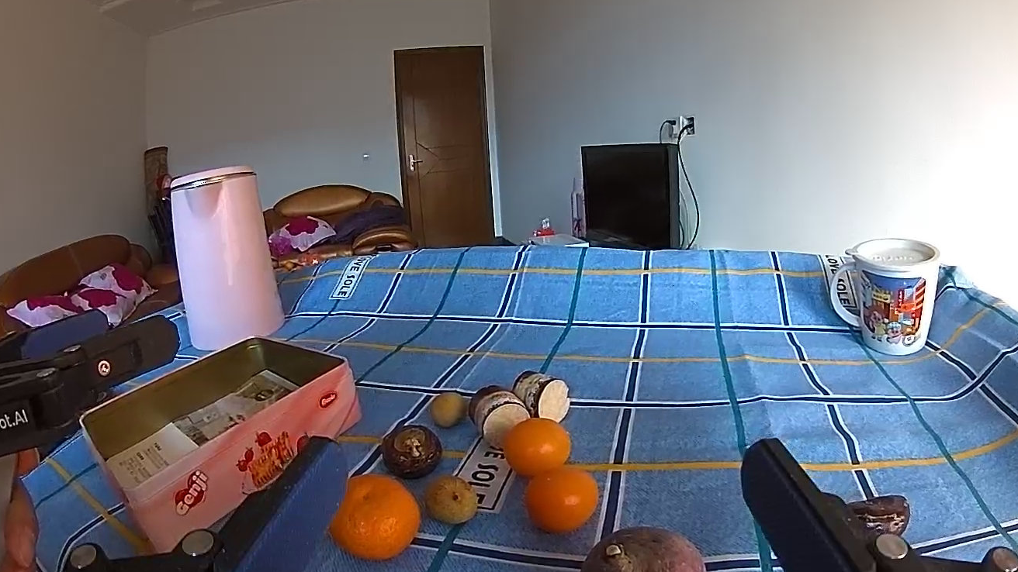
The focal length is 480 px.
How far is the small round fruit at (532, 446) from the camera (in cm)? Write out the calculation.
Actual size: about 3.8 cm
Opposite edges: (505, 456), (567, 434)
Apparent size = sqrt((567 - 505)^2 + (456 - 434)^2) = 66 px
Distance from the camera = focal length * actual size / apparent size = 480 * 3.8 / 66 = 27.6 cm
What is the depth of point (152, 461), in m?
0.259
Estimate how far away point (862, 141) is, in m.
1.014
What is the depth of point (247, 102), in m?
3.480
